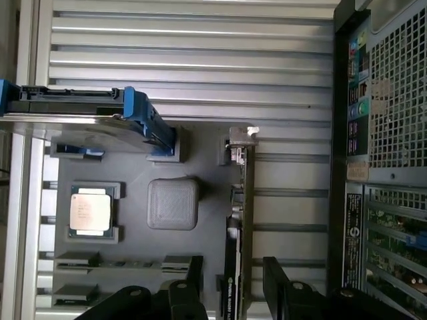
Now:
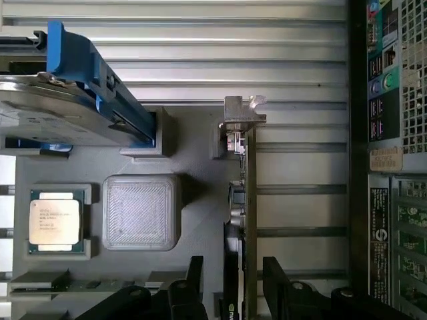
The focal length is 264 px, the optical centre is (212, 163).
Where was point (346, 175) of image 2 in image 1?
[328, 182]
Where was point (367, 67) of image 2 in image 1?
[348, 94]
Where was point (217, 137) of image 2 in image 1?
[223, 149]
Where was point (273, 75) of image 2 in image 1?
[271, 97]
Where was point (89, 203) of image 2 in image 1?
[118, 197]
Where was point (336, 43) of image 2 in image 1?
[324, 72]
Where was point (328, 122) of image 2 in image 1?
[315, 137]
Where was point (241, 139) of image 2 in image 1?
[241, 153]
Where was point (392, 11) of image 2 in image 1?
[366, 53]
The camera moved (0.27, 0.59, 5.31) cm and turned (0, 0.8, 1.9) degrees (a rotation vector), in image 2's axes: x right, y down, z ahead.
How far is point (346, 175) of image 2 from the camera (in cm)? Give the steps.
In image 1: (328, 182)
Lens distortion: small
With the camera's turn undone = (328, 182) rotated by (0, -0.8, -1.9) degrees = (324, 178)
Parallax in x = 324 − 346 = -22 px
Pixels from centre = 324 − 212 = 112 px
Depth = (focal length × move right − pixels from centre × move ahead) ÷ parallax = (264 × 0.27 − 112 × 5.31) ÷ (-22) = (71.28 − 594.72) ÷ (-22) = -523.44 ÷ (-22) = 23.8 cm
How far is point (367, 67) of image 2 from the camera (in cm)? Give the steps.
In image 1: (348, 94)
Lens distortion: small
With the camera's turn undone = (348, 94) rotated by (0, -0.8, -1.9) degrees = (341, 90)
Parallax in x = 341 − 367 = -26 px
Pixels from centre = 341 − 212 = 129 px
Depth = (focal length × move right − pixels from centre × move ahead) ÷ parallax = (264 × 0.27 − 129 × 5.31) ÷ (-26) = (71.28 − 684.99) ÷ (-26) = -613.71 ÷ (-26) = 23.6 cm
